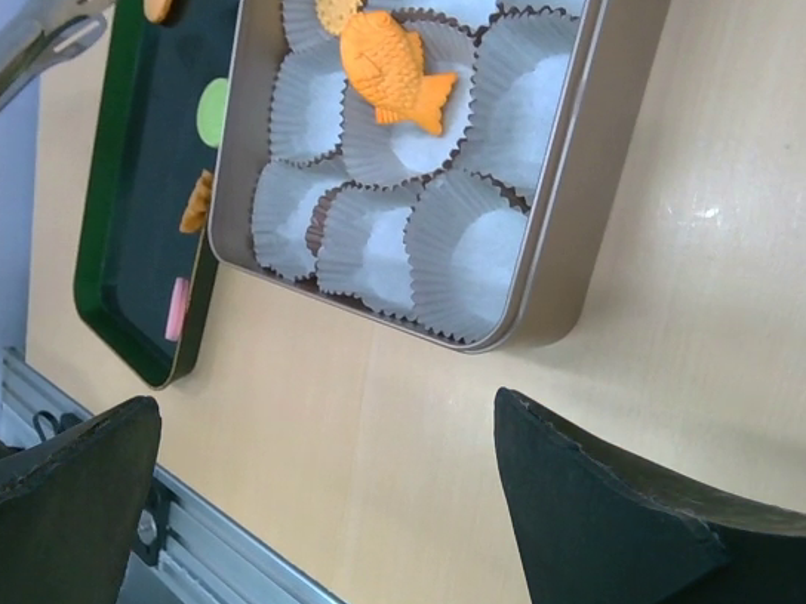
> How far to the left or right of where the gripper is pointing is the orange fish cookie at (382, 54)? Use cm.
Just about 2.3 cm to the right.
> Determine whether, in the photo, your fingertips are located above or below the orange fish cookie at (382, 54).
The fingertips appear below the orange fish cookie at (382, 54) in the photo.
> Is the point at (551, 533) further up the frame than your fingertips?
No.
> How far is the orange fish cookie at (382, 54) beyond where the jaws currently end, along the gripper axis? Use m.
Estimated 0.175 m.
